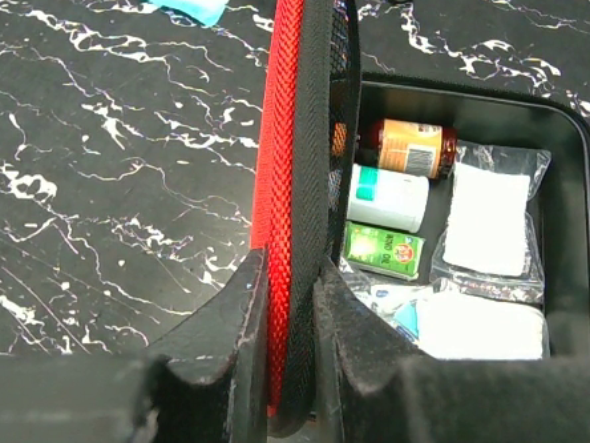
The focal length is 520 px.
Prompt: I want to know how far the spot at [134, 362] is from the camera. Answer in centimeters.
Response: 3.8

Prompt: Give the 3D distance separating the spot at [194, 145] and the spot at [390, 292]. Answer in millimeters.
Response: 216

